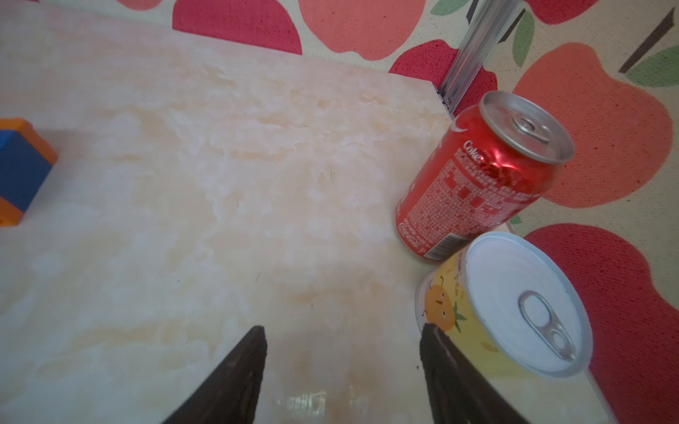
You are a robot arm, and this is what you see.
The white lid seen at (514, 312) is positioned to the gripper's right.
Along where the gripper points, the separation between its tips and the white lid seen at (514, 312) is 3.2 centimetres.
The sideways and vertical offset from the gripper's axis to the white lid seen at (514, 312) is 9.7 centimetres to the right and 2.2 centimetres down.
